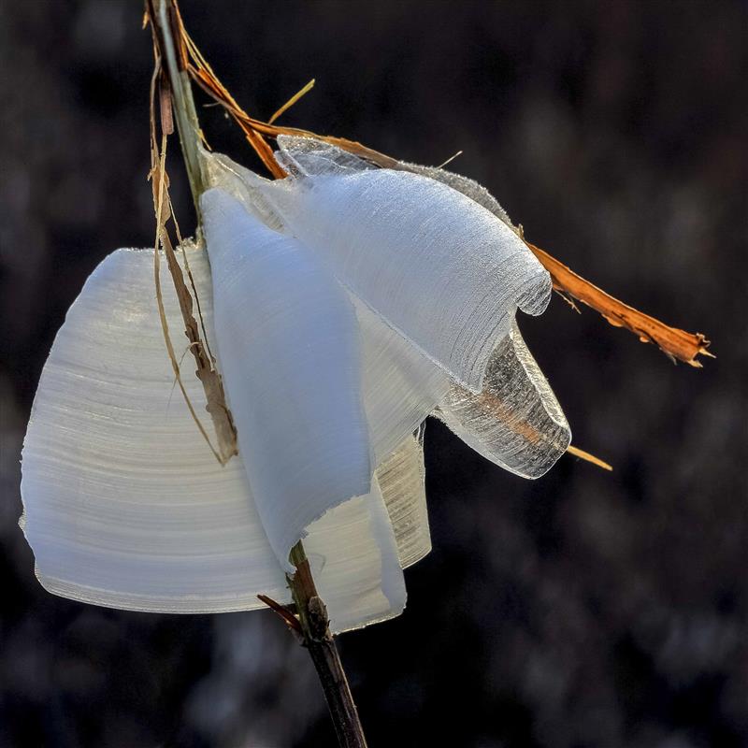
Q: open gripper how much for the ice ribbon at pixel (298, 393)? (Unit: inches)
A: 3.4 inches.
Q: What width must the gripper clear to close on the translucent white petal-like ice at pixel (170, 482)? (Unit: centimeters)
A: 5.3 centimeters.
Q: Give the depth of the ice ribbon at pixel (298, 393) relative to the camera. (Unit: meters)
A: 0.184 meters.
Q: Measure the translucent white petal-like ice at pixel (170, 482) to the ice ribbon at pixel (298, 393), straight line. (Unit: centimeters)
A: 2.8 centimeters.
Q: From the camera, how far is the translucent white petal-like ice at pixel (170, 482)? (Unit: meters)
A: 0.198 meters.
